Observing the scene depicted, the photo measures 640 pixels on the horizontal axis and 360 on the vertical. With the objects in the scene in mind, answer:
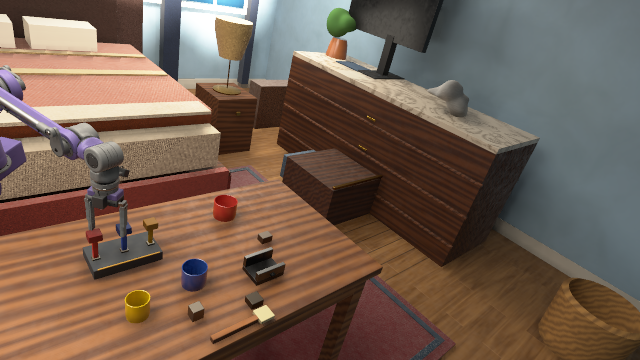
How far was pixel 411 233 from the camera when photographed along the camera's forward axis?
9.931 feet

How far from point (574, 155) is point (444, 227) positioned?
3.971 ft

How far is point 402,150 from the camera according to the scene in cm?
295.7

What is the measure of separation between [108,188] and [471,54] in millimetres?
3292

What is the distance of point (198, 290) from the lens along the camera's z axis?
1.180 meters

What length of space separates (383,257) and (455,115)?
1179 millimetres

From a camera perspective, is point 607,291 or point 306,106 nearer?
point 607,291

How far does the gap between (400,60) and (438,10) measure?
918 mm

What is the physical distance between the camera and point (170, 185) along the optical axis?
2596 millimetres

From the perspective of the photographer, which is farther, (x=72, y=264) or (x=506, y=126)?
(x=506, y=126)

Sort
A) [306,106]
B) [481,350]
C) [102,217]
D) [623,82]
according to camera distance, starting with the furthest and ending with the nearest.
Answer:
[306,106]
[623,82]
[481,350]
[102,217]

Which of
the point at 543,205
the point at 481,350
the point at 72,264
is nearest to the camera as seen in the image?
the point at 72,264

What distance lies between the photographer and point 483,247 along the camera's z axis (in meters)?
3.253

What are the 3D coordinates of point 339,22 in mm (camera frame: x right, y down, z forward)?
(186, -1502, 3671)

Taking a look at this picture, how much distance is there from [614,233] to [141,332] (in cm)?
326.0

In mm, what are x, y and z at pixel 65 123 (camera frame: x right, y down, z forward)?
(-1476, -328, 2232)

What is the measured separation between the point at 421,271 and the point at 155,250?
204.0 cm

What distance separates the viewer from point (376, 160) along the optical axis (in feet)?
10.318

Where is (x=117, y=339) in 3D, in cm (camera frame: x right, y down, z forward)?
(-51.8, 40.8, 98.5)

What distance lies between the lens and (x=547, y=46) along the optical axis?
2.997 m

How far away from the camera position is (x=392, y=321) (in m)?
2.281

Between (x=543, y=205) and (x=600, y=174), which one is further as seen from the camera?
(x=543, y=205)

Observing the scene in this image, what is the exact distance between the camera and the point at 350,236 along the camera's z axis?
9.725 feet
